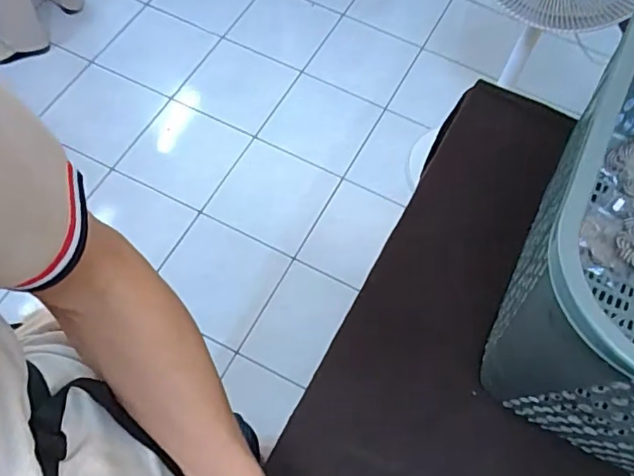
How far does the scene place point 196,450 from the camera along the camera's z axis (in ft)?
1.337

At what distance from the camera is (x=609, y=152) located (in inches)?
30.19

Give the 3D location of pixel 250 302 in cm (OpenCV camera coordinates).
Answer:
(-18.2, 17.8, 151.2)

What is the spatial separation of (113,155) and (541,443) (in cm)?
150.8

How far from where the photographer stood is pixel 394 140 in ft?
5.877

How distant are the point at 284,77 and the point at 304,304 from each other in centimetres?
81.9

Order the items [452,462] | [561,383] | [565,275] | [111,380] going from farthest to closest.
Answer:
[452,462], [561,383], [111,380], [565,275]

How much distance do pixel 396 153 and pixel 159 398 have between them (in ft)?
4.848

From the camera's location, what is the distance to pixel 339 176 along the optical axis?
5.483 ft

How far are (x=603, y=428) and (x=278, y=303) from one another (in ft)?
3.690

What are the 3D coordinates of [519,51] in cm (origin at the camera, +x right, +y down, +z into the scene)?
(45.5, -41.7, 124.7)

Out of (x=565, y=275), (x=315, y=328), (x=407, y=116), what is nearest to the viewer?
(x=565, y=275)

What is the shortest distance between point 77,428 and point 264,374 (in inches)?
42.46

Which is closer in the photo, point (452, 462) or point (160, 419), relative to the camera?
point (160, 419)

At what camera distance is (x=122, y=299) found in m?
0.356

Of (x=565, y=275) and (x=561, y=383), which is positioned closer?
(x=565, y=275)

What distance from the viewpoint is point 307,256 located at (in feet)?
5.156

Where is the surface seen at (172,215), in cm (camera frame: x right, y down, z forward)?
(-42.5, -6.4, 165.1)

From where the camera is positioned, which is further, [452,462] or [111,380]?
[452,462]

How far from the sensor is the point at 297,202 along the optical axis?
1653 mm

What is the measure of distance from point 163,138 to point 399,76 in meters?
0.802

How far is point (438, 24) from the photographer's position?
6.198 feet

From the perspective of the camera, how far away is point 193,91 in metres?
1.918
